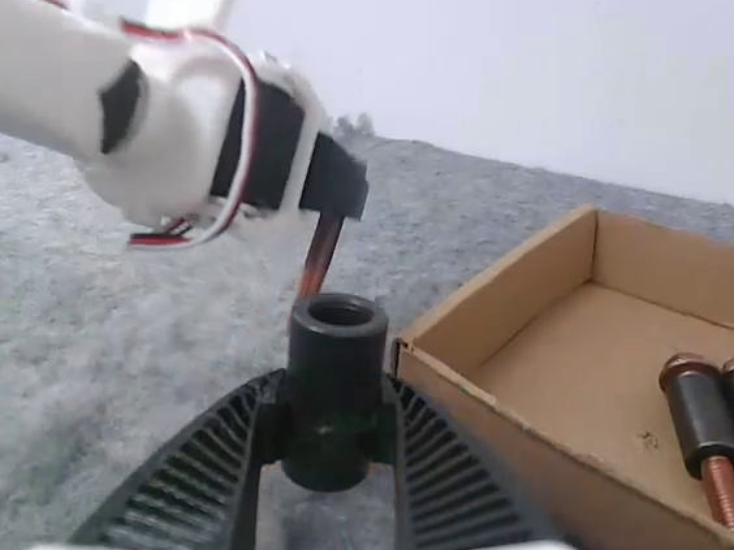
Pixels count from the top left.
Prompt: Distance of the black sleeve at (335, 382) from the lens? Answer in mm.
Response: 109 mm.

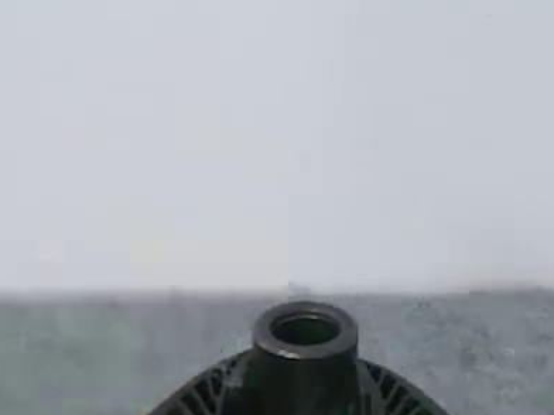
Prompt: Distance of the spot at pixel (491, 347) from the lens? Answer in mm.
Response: 289 mm.

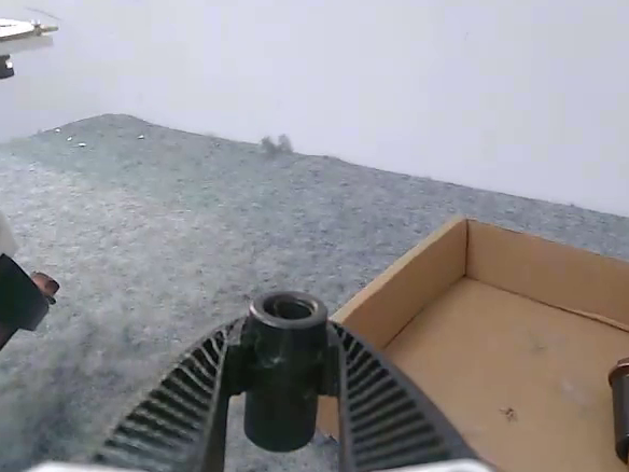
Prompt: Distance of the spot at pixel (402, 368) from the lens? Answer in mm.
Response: 235 mm.

